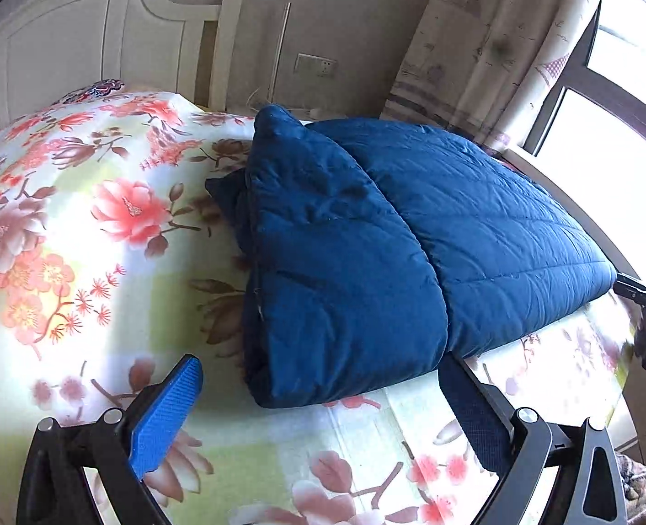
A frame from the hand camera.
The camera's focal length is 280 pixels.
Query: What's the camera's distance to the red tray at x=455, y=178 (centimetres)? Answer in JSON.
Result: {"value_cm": null}
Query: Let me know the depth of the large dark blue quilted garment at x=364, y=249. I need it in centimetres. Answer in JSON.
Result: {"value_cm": 12.6}
